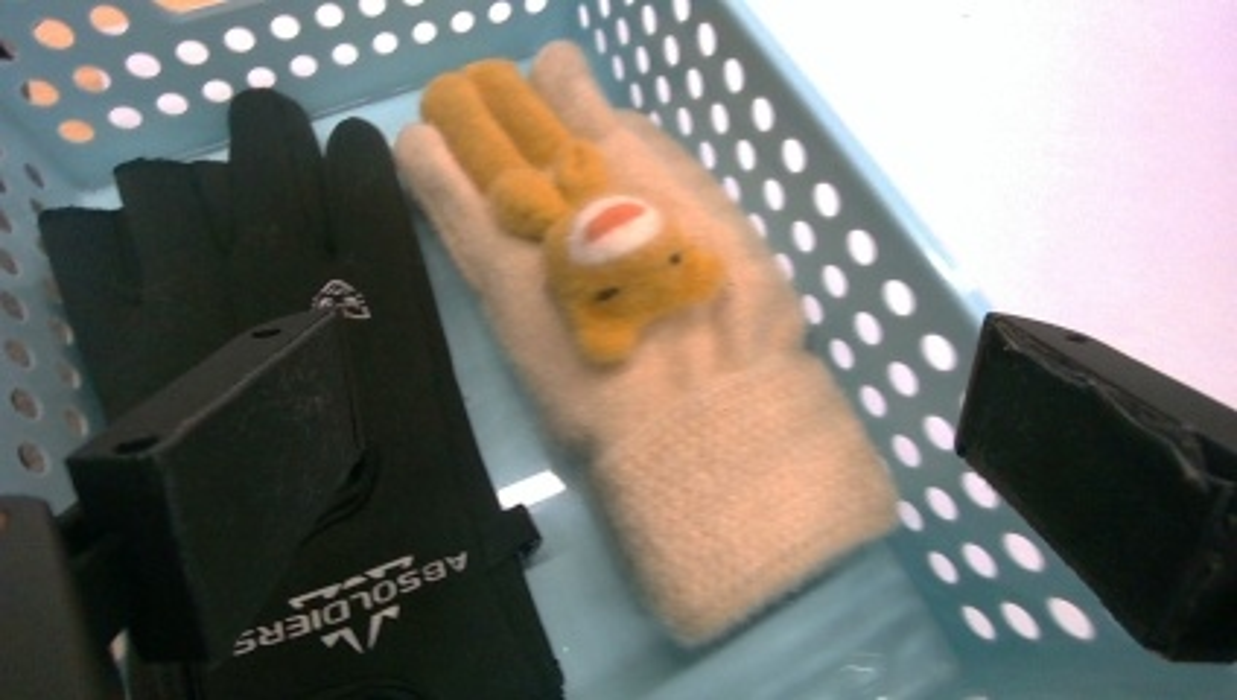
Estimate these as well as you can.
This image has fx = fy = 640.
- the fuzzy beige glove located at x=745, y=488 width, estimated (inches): 3.0
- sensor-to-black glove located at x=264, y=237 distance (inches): 6.9
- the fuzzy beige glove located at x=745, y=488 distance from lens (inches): 6.0
